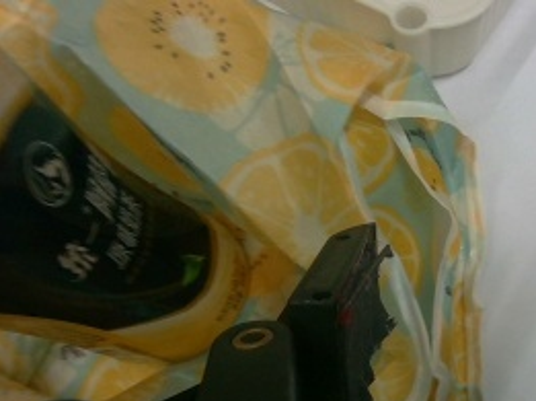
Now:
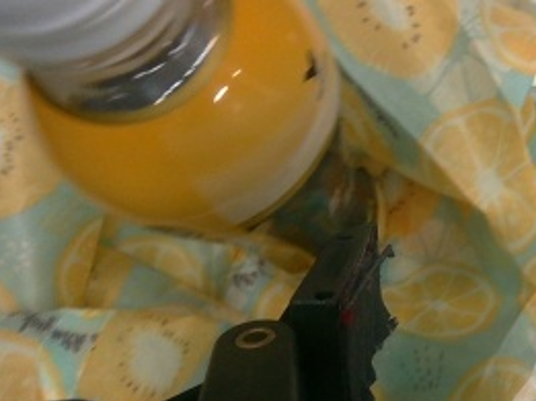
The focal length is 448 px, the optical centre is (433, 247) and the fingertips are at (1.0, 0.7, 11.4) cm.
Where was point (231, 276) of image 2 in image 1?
[57, 347]
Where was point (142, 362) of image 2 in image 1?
out of view
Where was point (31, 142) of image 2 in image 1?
out of view
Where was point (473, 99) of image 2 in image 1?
[288, 135]
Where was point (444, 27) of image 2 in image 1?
[257, 54]
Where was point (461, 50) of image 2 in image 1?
[273, 79]
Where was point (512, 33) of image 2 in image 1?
[334, 59]
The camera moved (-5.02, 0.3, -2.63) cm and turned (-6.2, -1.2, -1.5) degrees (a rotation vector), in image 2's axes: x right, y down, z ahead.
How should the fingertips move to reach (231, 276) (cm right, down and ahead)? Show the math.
Same point in image 1: (57, 347)
Lens distortion: small
Corrected for the turn = (57, 347) rotated by (6.2, 1.2, 1.5) degrees = (77, 287)
Disparity in x = 77 - 231 = -154 px
Pixels from centre = 77 - 433 = -356 px
Depth = (focal length × move right - pixels from centre × move ahead) / disparity = (448 × (-5.02) - (-356) × (-2.63)) / (-154) = (-2248.96 - 936.28) / (-154) = -3185.24 / (-154) = 20.7 cm
Right of the camera = (x - centre x) × depth / focal length = (231 - 433) × 20.7 / 448 = -9.3 cm
Down from the camera = (y - centre y) × depth / focal length = (276 - 247) × 20.7 / 448 = 1.3 cm
From the fingertips = (right, down, depth) - fingertips = (-9.3, 1.3, 20.7) - (1.0, 0.7, 11.4) = (-10.3, 0.6, 9.3) cm
Would the fingertips close on that exact spot? no
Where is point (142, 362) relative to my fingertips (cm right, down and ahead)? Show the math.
Same point in image 1: out of view, so can't triangulate
Depth by eye ≈ 13.3 cm
Right of the camera = (x - centre x) × depth / focal length = (142 - 433) × 13.3 / 448 = -8.6 cm
Down from the camera = (y - centre y) × depth / focal length = (362 - 247) × 13.3 / 448 = 3.4 cm
From the fingertips = (right, down, depth) - fingertips = (-8.6, 3.4, 13.3) - (1.0, 0.7, 11.4) = (-9.6, 2.7, 1.9) cm
Would the fingertips close on that exact spot? no
